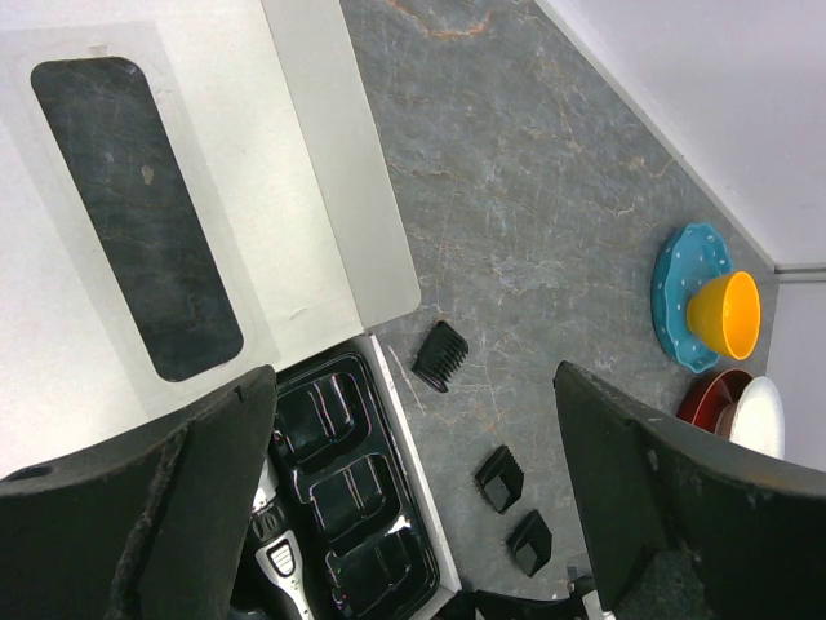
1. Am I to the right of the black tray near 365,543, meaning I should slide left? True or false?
true
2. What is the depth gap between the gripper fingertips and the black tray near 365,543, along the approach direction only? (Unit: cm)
1.4 cm
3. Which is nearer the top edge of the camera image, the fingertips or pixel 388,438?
the fingertips
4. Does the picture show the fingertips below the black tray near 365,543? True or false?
false
